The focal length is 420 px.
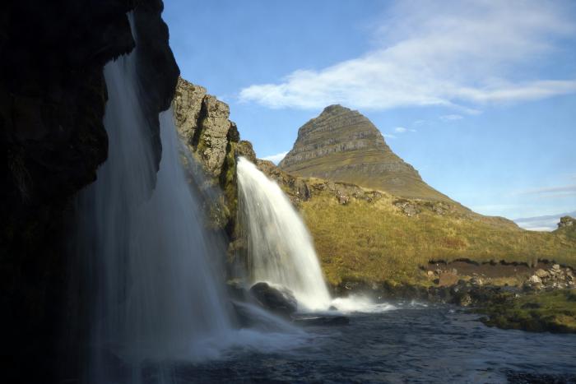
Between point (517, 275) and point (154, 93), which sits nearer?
point (154, 93)

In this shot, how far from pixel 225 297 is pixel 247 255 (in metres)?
12.1

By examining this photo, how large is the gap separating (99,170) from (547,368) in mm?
16504

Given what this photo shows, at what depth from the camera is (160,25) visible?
50.3ft

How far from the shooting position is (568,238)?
5438cm

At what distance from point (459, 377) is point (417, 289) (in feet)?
87.5

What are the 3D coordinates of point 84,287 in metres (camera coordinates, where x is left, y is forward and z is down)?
(5.98, 12.39, 2.80)

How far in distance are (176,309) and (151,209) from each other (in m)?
4.41

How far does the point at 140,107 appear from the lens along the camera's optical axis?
14.9 m

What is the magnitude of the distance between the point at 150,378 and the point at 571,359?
1516cm

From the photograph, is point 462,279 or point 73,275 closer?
point 73,275

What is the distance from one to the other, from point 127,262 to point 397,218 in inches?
1837

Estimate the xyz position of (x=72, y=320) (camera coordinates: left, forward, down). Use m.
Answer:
(6.03, 11.82, 3.60)

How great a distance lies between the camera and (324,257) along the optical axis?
4544cm

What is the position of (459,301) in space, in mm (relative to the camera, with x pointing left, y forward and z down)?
(-13747, 33812, 8769)

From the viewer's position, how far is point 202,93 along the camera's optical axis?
3262 cm

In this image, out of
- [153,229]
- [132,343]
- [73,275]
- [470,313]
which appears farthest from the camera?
[470,313]

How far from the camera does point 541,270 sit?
150 ft

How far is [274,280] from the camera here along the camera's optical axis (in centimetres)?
3578

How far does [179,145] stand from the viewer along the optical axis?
28.0 meters

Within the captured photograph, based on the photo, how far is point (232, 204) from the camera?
31.7 metres

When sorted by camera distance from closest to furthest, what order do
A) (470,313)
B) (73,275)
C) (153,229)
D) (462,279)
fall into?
(73,275) → (153,229) → (470,313) → (462,279)
